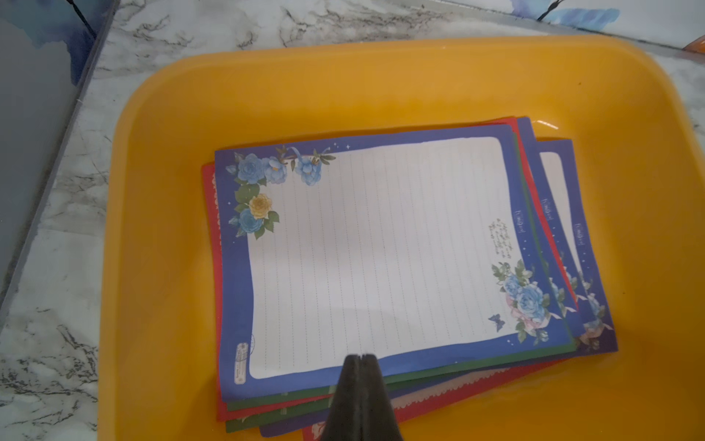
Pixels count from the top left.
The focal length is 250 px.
Q: distance between the surface at (592, 246) and the top sheet at (382, 247)? Answer: 176 millimeters
Checking: how far is the top sheet at (382, 247) from my camera right now? Answer: 195 millimeters
distance from camera to the surface at (609, 14)? Answer: 257 millimeters
From where this photo was taken, how far away is the surface at (592, 246)? Answer: 204 millimeters
